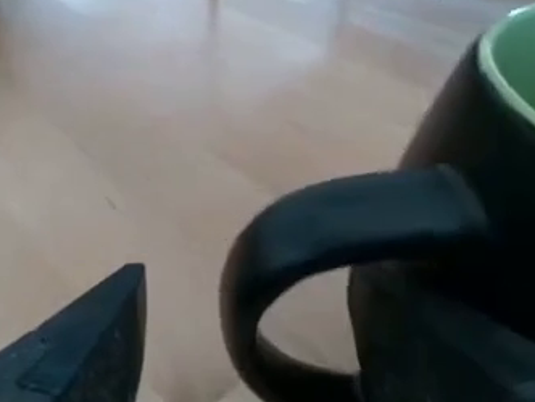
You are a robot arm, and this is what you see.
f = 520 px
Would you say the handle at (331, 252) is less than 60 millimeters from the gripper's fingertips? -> Yes
